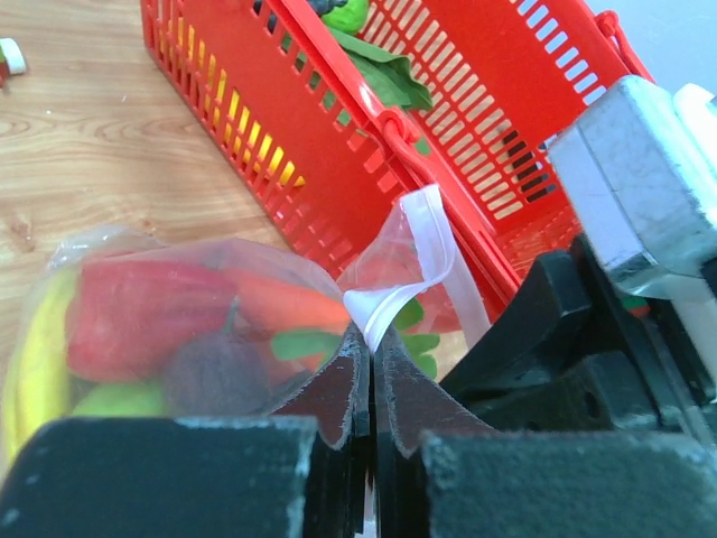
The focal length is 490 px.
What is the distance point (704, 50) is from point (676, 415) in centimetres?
78.9

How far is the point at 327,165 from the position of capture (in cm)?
34.5

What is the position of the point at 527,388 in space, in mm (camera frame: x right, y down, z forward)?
(58, 41, 164)

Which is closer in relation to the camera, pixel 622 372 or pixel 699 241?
pixel 699 241

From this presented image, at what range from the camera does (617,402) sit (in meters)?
0.120

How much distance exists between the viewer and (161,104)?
0.477 meters

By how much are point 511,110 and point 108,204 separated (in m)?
0.413

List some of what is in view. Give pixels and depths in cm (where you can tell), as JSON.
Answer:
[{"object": "red basket", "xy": [264, 107], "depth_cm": 37.0}, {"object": "food", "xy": [151, 319]}, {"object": "zip-top bag", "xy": [118, 258]}, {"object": "desk", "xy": [63, 168], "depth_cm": 41.7}]

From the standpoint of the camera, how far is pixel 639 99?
0.306 ft

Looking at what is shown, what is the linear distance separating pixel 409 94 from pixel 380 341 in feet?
1.687

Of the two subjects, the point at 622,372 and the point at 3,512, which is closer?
the point at 3,512

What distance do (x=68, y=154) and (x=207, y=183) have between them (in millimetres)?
116

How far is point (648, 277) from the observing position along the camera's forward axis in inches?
3.68

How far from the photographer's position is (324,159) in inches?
13.58

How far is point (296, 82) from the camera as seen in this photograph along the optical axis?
324 mm

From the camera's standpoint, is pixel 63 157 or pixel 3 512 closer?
pixel 3 512

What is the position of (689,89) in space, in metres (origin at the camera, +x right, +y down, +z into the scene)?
(0.066, -0.036, 0.094)

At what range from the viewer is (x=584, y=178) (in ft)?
0.335
